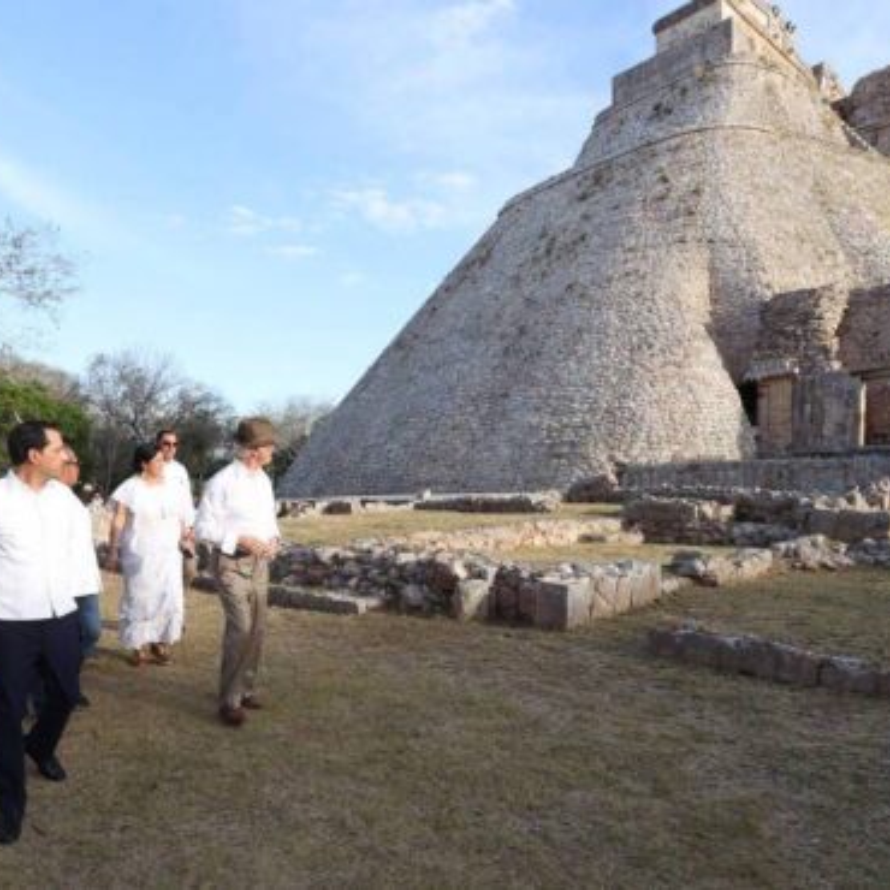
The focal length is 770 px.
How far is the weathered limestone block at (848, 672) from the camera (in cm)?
509.4
